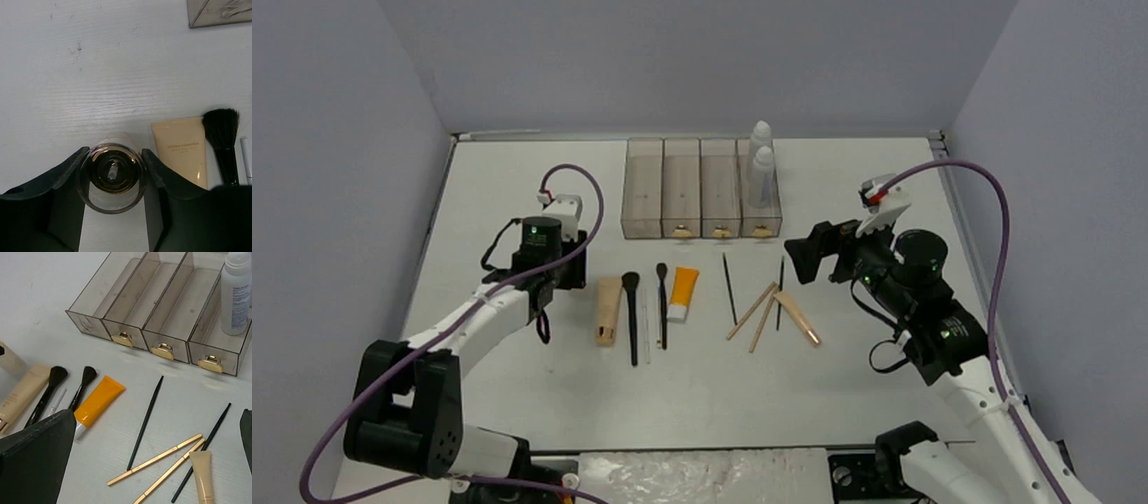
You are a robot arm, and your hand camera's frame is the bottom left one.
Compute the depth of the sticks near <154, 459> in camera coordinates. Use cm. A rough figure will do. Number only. 40
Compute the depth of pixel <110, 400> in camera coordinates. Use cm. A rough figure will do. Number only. 46
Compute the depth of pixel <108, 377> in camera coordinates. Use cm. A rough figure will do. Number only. 49
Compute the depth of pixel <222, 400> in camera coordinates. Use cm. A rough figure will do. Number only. 41
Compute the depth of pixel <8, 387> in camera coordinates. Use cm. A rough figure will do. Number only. 55
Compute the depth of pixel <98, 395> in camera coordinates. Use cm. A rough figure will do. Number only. 47
